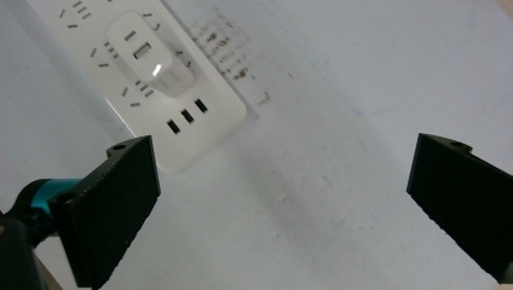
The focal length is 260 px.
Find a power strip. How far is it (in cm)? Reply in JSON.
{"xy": [189, 115], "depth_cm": 21.3}
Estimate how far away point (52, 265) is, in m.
0.222
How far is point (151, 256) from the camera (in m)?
0.228
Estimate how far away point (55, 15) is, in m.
0.213
